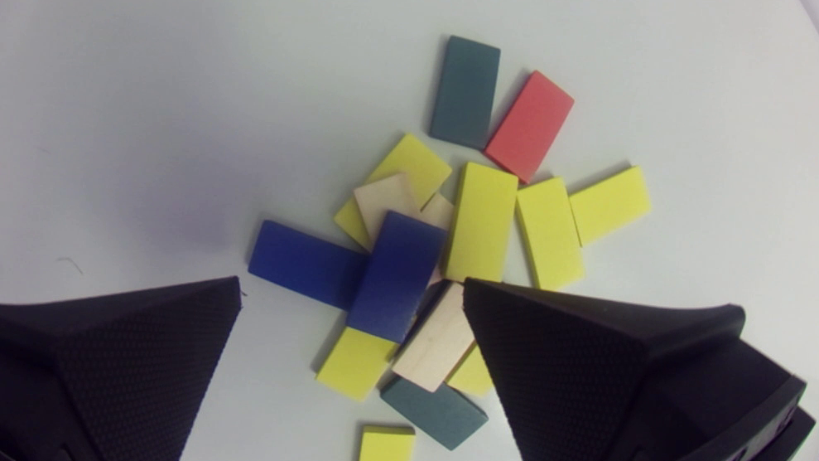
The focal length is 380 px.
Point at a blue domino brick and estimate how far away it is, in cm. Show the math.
Location: (295, 260)
Edge pixels: (297, 292), (316, 238)
Size in the image = sqrt((316 - 297)**2 + (292 - 238)**2) = 57 px
True size ~ 2.1 cm
Depth = focal length * true size / size in the image = 380 * 2.1 / 57 = 14.0 cm
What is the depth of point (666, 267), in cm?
12.9
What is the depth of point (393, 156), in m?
0.134
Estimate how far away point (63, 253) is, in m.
0.148
